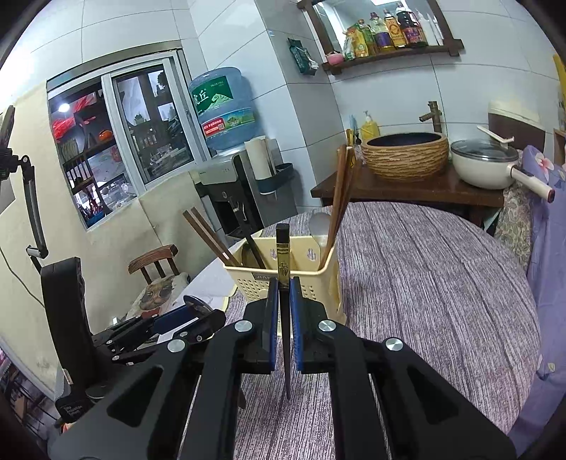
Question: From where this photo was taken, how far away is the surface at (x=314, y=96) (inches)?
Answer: About 35.7 inches from the camera.

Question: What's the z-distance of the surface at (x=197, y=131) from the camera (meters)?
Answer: 1.033 meters from the camera.

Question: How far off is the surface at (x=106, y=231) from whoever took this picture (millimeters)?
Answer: 721 millimeters, roughly.

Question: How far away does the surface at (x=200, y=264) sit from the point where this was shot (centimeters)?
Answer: Around 109.1 centimeters.

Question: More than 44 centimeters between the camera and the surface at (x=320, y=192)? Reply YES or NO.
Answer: YES

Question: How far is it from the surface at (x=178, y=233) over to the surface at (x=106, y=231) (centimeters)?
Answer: Somewhere around 37.4 centimeters.

